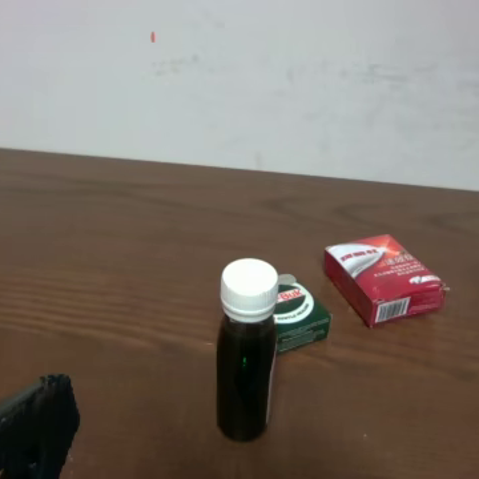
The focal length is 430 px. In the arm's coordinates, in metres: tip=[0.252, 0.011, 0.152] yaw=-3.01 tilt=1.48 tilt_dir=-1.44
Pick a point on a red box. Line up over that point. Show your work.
Red box: pixel (393, 290)
Going straight down, the gripper lands: below the picture
Gap right in the picture ≈ 0.110 m
Gap up in the picture ≈ 0.213 m
Picture right, in the arm's axes = (cos(yaw), sin(yaw)) = (cos(-3.01), sin(-3.01)) = (-0.991, -0.131)
Picture up, in the arm's axes = (-sin(yaw), cos(yaw)) = (0.131, -0.991)
Move = gap right × picture right + gap up × picture up = 0.110 × (-0.991, -0.131) + 0.213 × (0.131, -0.991) = (-0.081, -0.225) m
Goal = tip + move = (0.252, 0.011) + (-0.081, -0.225) = (0.171, -0.214) m
Length of the move = √((-0.081)² + (-0.225)²) = 0.239 m
Lined up before the move (within 0.02 m)? 0.239 ≥ 0.02, so no
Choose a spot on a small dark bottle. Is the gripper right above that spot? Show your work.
Small dark bottle: pixel (250, 278)
Going straight down, the gripper lands: below the picture
Gap right in the picture ≈ -0.005 m
Gap up in the picture ≈ 0.111 m
Picture right, in the arm's axes = (cos(yaw), sin(yaw)) = (cos(-3.01), sin(-3.01)) = (-0.991, -0.131)
Picture up, in the arm's axes = (-sin(yaw), cos(yaw)) = (0.131, -0.991)
Move = gap right × picture right + gap up × picture up = -0.005 × (-0.991, -0.131) + 0.111 × (0.131, -0.991) = (0.019, -0.109) m
Goal = tip + move = (0.252, 0.011) + (0.019, -0.109) = (0.271, -0.098) m
Length of the move = √(0.019² + (-0.109)²) = 0.111 m
Lined up (within 0.02 m)? 0.111 ≥ 0.02, so no
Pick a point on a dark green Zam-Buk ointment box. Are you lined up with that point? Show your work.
Dark green Zam-Buk ointment box: pixel (301, 314)
Going straight down, the gripper lands: below the picture
Gap right in the picture ≈ 0.034 m
Gap up in the picture ≈ 0.184 m
Picture right, in the arm's axes = (cos(yaw), sin(yaw)) = (cos(-3.01), sin(-3.01)) = (-0.991, -0.131)
Picture up, in the arm's axes = (-sin(yaw), cos(yaw)) = (0.131, -0.991)
Move = gap right × picture right + gap up × picture up = 0.034 × (-0.991, -0.131) + 0.184 × (0.131, -0.991) = (-0.010, -0.187) m
Goal = tip + move = (0.252, 0.011) + (-0.010, -0.187) = (0.242, -0.176) m
Length of the move = √((-0.010)² + (-0.187)²) = 0.187 m
Lined up (within 0.02 m)? 0.187 ≥ 0.02, so no
